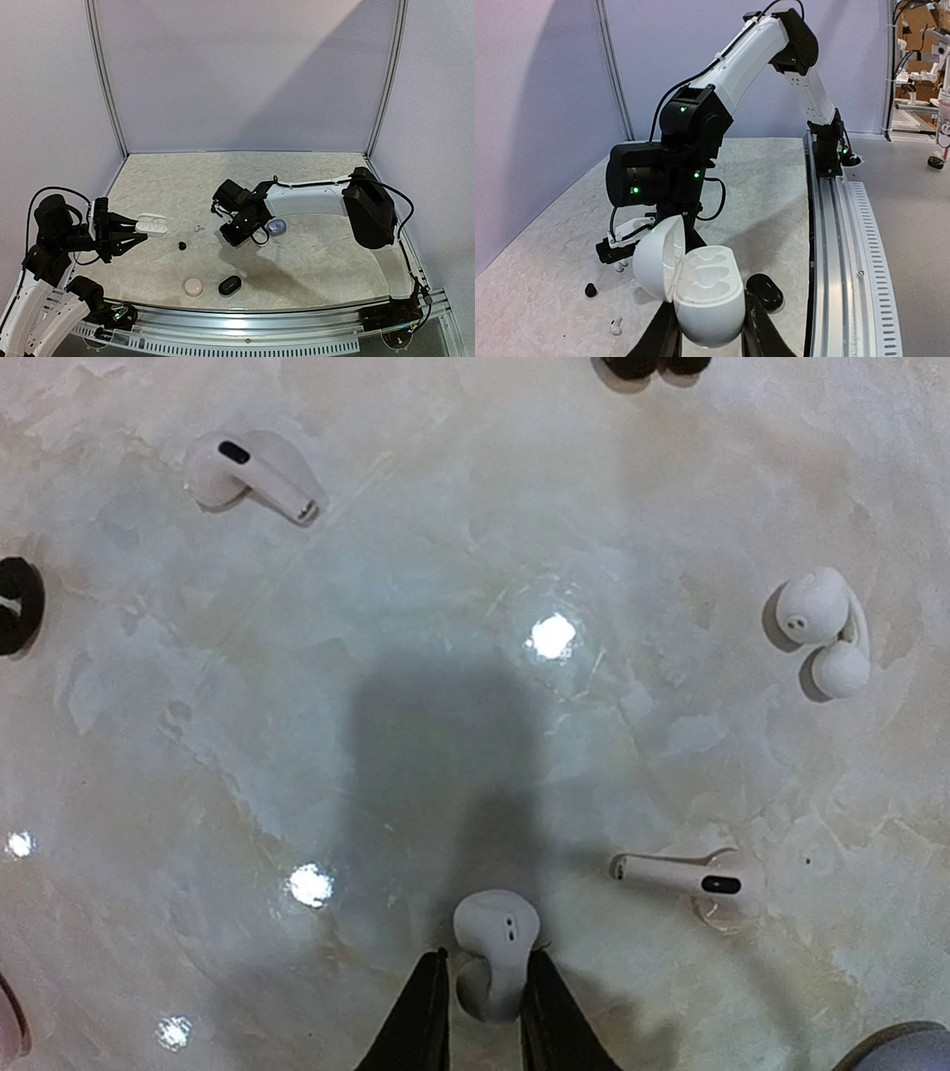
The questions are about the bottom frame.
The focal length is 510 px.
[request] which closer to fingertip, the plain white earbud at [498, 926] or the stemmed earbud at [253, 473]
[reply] plain white earbud
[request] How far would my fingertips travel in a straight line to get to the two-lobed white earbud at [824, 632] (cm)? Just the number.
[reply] 9.6
